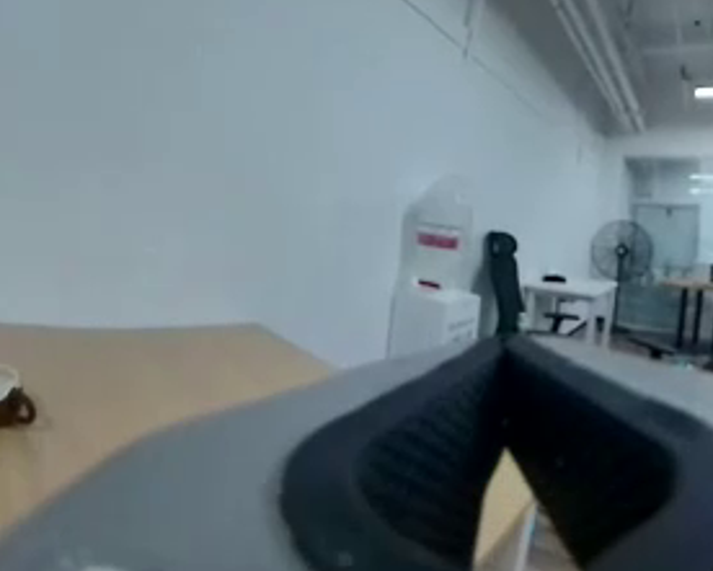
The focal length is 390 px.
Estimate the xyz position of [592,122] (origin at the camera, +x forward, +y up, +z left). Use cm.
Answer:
(385.8, 187.5, -283.3)

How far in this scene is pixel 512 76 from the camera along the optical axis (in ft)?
7.499

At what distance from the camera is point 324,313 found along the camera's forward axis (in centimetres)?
160.1

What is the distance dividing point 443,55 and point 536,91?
4.393ft

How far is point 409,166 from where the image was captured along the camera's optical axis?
5.782ft

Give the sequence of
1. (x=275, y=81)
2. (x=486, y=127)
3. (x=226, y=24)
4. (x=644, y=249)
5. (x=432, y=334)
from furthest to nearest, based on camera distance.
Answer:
(x=644, y=249), (x=486, y=127), (x=432, y=334), (x=275, y=81), (x=226, y=24)

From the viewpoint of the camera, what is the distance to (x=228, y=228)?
4.146 ft

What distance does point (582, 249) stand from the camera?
13.165 ft

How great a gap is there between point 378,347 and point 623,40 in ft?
11.504

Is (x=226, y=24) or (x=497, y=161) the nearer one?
(x=226, y=24)

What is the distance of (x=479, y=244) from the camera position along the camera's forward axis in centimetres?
232.3

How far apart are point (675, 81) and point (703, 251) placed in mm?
2371

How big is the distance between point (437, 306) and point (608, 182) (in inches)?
164.21

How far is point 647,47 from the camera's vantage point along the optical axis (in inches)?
117.07

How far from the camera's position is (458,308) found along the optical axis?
1.741 meters

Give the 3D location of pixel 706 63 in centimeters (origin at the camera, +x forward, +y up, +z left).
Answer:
(290.1, 245.6, -416.0)

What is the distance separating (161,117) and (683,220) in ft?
17.582

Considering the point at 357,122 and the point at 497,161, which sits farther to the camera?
the point at 497,161

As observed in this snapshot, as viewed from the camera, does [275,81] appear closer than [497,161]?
Yes

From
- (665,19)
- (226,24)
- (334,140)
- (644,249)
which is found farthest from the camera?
(644,249)

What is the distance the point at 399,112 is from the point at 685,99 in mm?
4245

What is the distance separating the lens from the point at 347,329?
170.5 cm

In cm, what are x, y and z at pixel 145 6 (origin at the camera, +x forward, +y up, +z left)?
(88.9, 67.8, 63.0)
